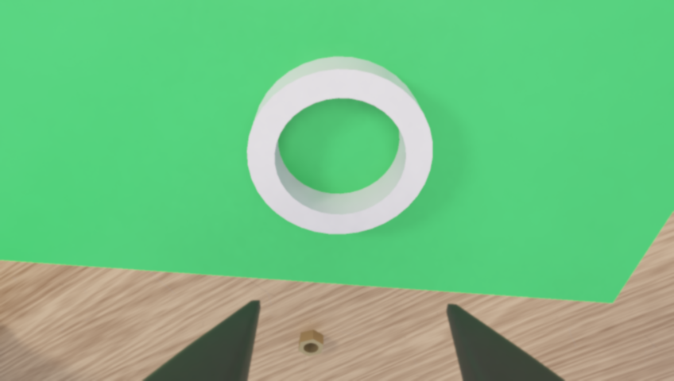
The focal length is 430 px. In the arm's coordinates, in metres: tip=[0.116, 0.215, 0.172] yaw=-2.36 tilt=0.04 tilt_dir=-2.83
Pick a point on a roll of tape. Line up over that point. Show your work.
Roll of tape: at (347, 205)
Spot straight below the gripper: (337, 126)
Error right in the picture ≈ 0.007 m
Error up in the picture ≈ -0.048 m
Picture right, in the arm's axes = (cos(yaw), sin(yaw)) = (cos(-2.36), sin(-2.36)) = (-0.710, -0.704)
Picture up, in the arm's axes = (-sin(yaw), cos(yaw)) = (0.704, -0.710)
Move = error right * picture right + error up * picture up = 0.007 * (-0.710, -0.704) + (-0.048) * (0.704, -0.710) = (-0.039, 0.029) m
New position = tip + move = (0.116, 0.215) + (-0.039, 0.029) = (0.077, 0.244) m
Length of the move = sqrt((-0.039)^2 + 0.029^2) = 0.049 m
Lined up before moving (within 0.02 m)? 0.049 >= 0.02, so no
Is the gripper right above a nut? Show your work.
Nut: at (311, 343)
Spot straight below the gripper: (337, 126)
Error right in the picture ≈ -0.017 m
Error up in the picture ≈ -0.200 m
Picture right, in the arm's axes = (cos(yaw), sin(yaw)) = (cos(-2.36), sin(-2.36)) = (-0.710, -0.704)
Picture up, in the arm's axes = (-sin(yaw), cos(yaw)) = (0.704, -0.710)
Move = error right * picture right + error up * picture up = -0.017 * (-0.710, -0.704) + (-0.200) * (0.704, -0.710) = (-0.129, 0.154) m
New position = tip + move = (0.116, 0.215) + (-0.129, 0.154) = (-0.013, 0.369) m
Length of the move = sqrt((-0.129)^2 + 0.154^2) = 0.201 m
Lined up (within 0.02 m)? 0.201 >= 0.02, so no
